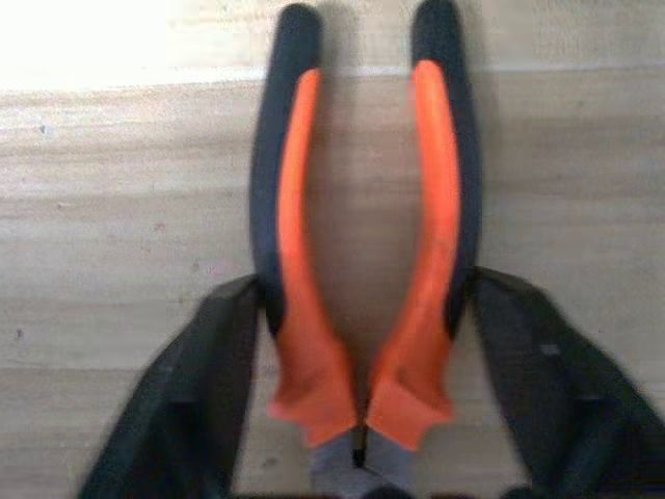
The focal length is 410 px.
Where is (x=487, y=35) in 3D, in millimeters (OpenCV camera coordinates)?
(40, -54, 102)

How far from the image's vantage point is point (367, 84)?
0.104 m

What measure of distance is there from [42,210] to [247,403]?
79 millimetres

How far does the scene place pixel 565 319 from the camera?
0.075 m

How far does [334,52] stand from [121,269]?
82mm

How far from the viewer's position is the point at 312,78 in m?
0.094

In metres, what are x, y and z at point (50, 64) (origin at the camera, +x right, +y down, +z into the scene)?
(-0.073, -0.048, 0.106)

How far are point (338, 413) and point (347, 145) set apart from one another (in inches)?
2.58

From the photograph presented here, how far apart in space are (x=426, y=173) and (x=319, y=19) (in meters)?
0.044

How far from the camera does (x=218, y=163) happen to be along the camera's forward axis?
10.5cm

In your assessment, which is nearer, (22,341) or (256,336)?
(256,336)

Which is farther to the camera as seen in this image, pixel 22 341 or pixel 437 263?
pixel 22 341

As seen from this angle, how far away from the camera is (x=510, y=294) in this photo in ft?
0.265

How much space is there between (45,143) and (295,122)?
0.231 ft

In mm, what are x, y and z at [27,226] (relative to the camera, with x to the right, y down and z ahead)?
(-84, -7, 112)

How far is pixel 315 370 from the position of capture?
94mm

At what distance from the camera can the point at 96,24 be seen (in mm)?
104

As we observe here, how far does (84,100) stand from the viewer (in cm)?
10.7

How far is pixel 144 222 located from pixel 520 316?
95 mm

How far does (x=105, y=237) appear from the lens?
4.40 inches

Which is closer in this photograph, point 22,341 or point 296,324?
point 296,324
